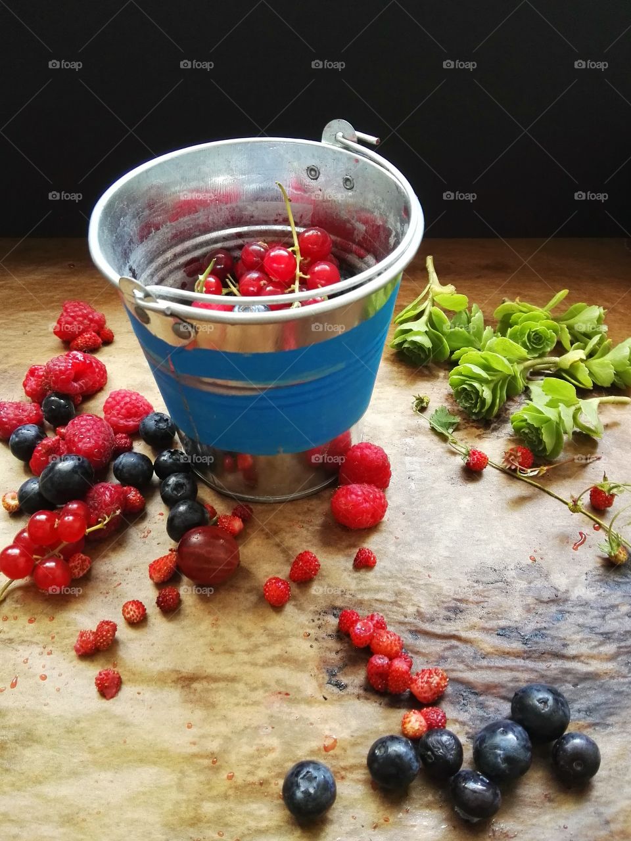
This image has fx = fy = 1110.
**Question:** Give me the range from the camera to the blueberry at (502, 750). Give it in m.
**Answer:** approx. 0.270 m

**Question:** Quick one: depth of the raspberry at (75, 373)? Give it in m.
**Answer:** approx. 0.365 m

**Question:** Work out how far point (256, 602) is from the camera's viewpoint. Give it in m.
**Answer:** approx. 0.311 m

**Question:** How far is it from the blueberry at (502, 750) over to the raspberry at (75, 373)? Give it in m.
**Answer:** approx. 0.183 m

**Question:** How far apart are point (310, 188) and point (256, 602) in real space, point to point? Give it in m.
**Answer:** approx. 0.129 m

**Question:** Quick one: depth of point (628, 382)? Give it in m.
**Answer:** approx. 0.375 m

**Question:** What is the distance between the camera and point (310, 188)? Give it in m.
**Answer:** approx. 0.346 m

